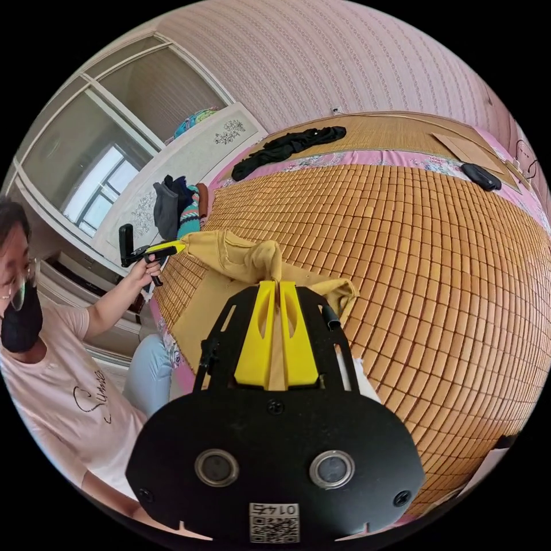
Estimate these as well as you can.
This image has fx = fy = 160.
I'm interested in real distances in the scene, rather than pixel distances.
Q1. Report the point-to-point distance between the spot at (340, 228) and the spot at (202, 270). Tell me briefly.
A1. Estimated: 47.9 centimeters.

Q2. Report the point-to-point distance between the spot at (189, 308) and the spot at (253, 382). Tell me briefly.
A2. Estimated: 52.3 centimeters.

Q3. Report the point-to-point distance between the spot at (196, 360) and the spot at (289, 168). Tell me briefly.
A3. Estimated: 82.6 centimeters.

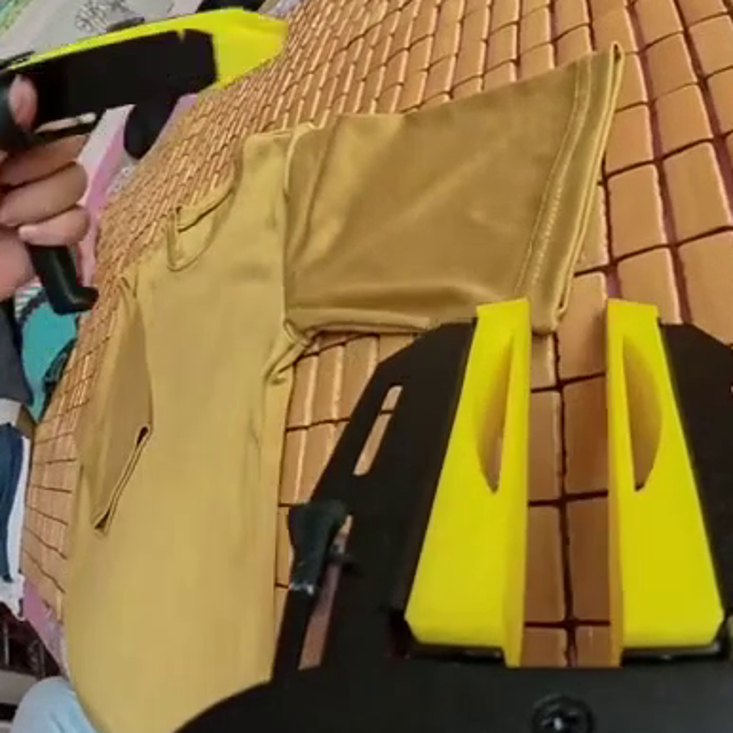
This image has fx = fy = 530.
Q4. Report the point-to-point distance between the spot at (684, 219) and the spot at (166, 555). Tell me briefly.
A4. Estimated: 37.7 centimeters.

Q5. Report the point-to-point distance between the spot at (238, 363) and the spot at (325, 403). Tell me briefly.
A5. Estimated: 11.7 centimeters.

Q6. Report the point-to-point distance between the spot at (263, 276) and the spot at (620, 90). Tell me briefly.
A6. Estimated: 26.9 centimeters.

